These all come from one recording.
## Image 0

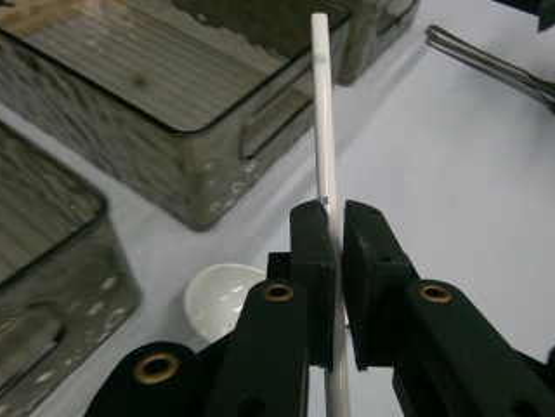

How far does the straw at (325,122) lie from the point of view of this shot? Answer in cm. About 12.8 centimetres.
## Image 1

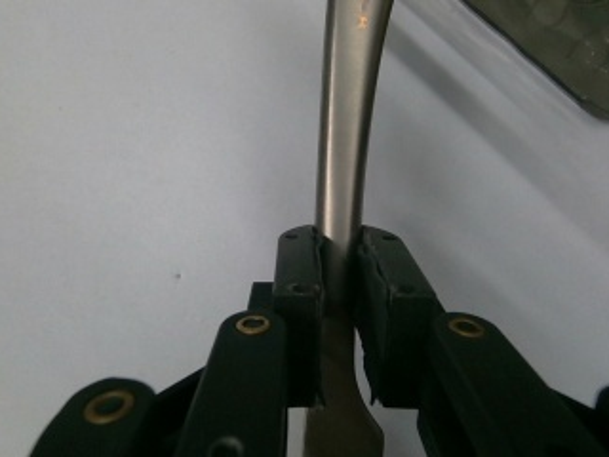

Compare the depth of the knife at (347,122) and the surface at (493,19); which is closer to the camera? The knife at (347,122).
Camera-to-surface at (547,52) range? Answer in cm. About 13.4 centimetres.
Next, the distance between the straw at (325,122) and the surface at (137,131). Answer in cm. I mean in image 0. About 9.4 centimetres.
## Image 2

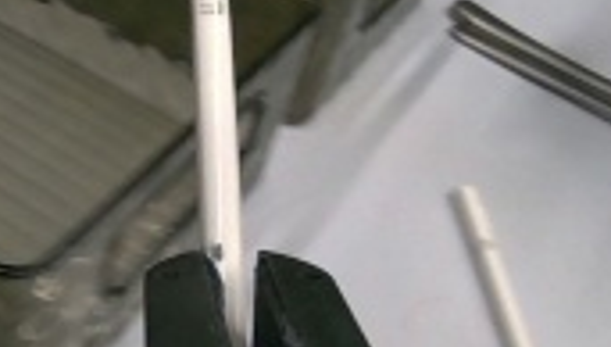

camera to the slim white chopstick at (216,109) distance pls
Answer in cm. About 12.2 centimetres.
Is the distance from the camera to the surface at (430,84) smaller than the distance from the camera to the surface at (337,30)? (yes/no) No.
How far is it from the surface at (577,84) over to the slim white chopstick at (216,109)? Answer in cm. About 32.4 centimetres.
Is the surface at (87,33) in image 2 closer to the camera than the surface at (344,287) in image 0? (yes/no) No.
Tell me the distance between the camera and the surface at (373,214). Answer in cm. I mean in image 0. About 9.1 centimetres.
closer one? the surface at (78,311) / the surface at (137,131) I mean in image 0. The surface at (78,311).
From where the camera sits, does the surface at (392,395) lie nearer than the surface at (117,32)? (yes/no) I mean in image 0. Yes.
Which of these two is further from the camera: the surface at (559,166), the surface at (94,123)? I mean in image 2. The surface at (559,166).
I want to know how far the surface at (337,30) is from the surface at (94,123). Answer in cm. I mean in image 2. About 10.1 centimetres.
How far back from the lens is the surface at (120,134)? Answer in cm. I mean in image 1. About 14.8 centimetres.
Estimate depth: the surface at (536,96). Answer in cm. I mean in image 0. About 32.8 centimetres.
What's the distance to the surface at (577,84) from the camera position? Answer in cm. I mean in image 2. About 41.2 centimetres.
